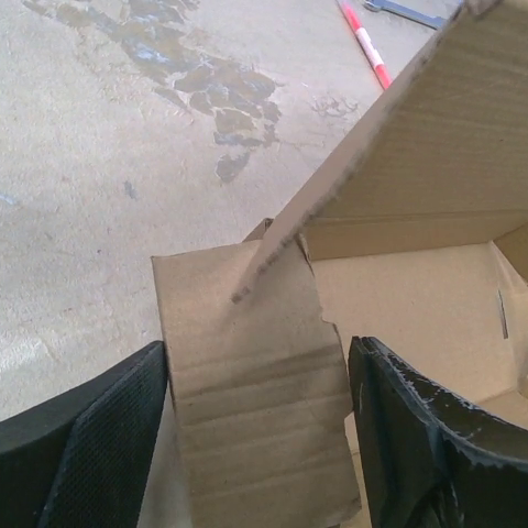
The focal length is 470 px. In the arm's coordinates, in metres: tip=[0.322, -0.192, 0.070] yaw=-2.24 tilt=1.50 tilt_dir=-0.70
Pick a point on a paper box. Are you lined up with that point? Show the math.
Paper box: at (442, 261)
Where the gripper would land if lowered vertically: (264, 345)
Gap right in the picture ≈ 0.126 m
Gap up in the picture ≈ 0.101 m
Picture right, in the arm's axes = (cos(yaw), sin(yaw)) = (cos(-2.24), sin(-2.24)) = (-0.620, -0.784)
Picture up, in the arm's axes = (-sin(yaw), cos(yaw)) = (0.784, -0.620)
Move = gap right × picture right + gap up × picture up = 0.126 × (-0.620, -0.784) + 0.101 × (0.784, -0.620) = (0.001, -0.161) m
New position = tip + move = (0.322, -0.192) + (0.001, -0.161) = (0.323, -0.353) m
Length of the move = √(0.001² + (-0.161)²) = 0.161 m
Lined up (within 0.02 m)? 0.161 ≥ 0.02, so no
